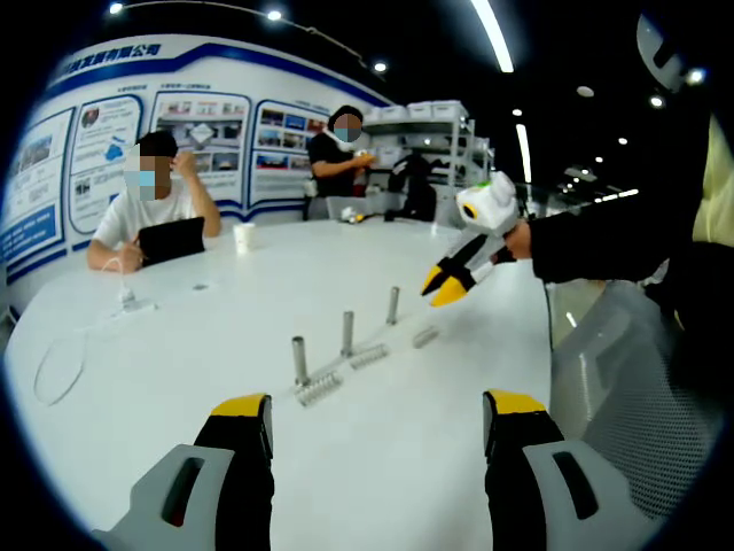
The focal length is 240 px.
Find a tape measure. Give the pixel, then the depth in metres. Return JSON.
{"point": null, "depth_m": null}
